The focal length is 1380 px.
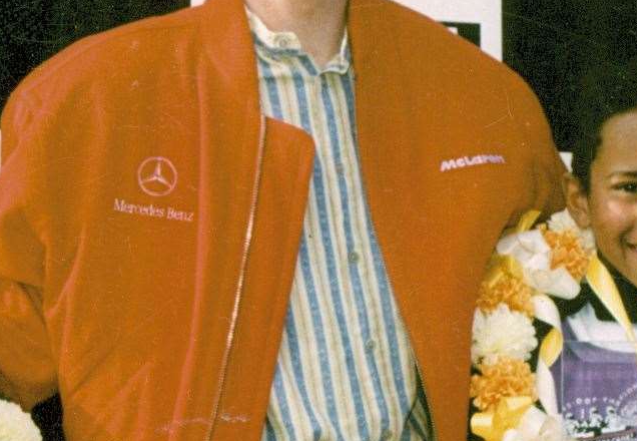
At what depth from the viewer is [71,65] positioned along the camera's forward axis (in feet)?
8.86

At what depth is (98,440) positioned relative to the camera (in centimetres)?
253

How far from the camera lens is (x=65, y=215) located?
2.57 meters

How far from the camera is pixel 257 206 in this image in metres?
2.62

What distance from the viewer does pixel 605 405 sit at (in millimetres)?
2667

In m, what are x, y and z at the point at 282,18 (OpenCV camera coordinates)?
(-0.07, -0.41, 2.77)

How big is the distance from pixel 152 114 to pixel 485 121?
0.69 metres

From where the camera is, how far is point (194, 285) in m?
2.59

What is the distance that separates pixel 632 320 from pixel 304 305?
64 cm

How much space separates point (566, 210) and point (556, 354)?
0.32m

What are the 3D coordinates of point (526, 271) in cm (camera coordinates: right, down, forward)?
(40, 10, 273)

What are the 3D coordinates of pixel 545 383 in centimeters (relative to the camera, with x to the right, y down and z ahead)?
(43, 31, 267)

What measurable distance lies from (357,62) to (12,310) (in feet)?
2.73

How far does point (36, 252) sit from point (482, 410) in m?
0.89

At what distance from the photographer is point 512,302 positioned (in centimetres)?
271

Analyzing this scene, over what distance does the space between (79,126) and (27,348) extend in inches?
16.9

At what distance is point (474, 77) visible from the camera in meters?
2.90

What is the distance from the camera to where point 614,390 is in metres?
2.67
